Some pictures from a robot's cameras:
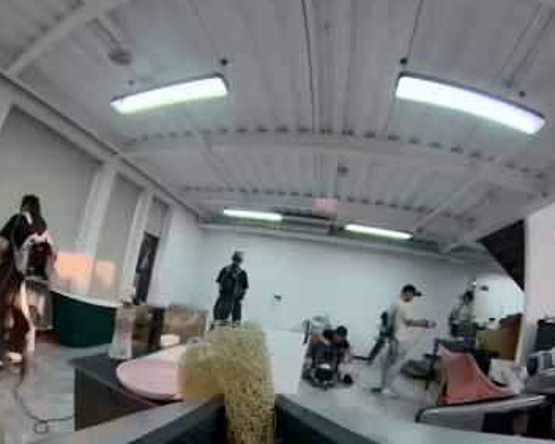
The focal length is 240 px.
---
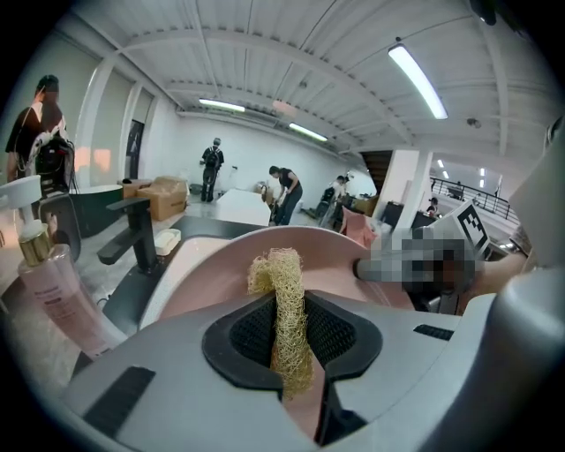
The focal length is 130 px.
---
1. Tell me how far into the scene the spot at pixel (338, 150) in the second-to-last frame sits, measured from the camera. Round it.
Approx. 2.8 m.
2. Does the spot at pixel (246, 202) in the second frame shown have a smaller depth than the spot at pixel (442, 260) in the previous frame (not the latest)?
Yes.
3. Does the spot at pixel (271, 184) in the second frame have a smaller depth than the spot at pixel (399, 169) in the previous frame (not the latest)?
No.
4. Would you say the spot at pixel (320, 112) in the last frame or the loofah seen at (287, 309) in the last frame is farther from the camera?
The spot at pixel (320, 112) in the last frame.
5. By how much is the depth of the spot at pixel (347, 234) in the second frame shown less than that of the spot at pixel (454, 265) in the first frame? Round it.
2.5 m.
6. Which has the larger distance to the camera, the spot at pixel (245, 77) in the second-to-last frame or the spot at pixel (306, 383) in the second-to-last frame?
The spot at pixel (306, 383) in the second-to-last frame.
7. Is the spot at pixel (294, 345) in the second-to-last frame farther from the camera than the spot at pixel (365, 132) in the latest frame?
No.
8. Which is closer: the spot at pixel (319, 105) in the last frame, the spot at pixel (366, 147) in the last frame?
The spot at pixel (319, 105) in the last frame.
